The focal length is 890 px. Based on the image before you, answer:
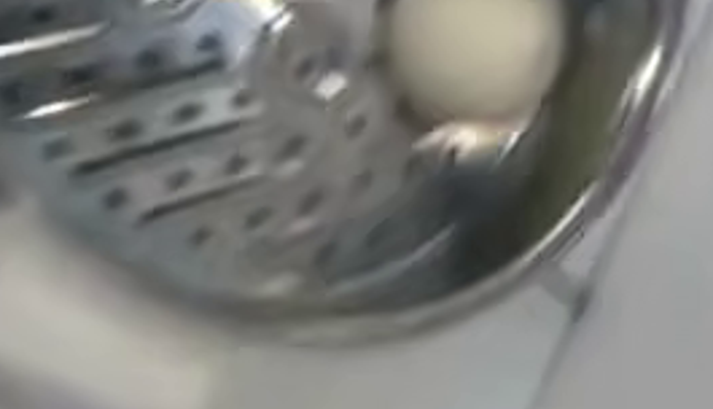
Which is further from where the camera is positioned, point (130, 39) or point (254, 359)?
point (254, 359)

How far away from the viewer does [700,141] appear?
0.613 meters

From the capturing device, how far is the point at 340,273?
0.356 meters

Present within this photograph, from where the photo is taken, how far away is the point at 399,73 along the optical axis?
37.4cm

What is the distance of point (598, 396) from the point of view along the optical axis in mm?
565

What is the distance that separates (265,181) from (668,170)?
1.207 feet

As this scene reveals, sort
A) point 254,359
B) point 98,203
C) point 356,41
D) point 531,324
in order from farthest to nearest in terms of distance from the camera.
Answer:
point 531,324 > point 254,359 > point 356,41 > point 98,203

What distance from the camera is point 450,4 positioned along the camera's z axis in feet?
1.220

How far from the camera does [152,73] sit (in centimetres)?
33.0

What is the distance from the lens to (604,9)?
14.93 inches

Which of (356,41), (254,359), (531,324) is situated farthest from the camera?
(531,324)

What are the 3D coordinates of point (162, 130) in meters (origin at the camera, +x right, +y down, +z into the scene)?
(-0.072, -0.027, 0.332)

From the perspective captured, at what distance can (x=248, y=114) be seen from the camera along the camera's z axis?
0.348m

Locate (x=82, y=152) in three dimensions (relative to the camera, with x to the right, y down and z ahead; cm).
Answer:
(-9.8, -1.9, 31.8)

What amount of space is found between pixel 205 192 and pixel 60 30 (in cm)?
7.8

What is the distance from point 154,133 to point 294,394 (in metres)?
0.240

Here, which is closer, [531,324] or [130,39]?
[130,39]

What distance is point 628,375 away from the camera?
0.557m

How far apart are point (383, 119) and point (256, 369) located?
200 millimetres

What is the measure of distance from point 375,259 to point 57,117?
0.133 metres

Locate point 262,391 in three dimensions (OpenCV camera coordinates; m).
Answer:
(-0.055, 0.109, 0.514)

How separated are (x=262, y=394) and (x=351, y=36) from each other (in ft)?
0.779
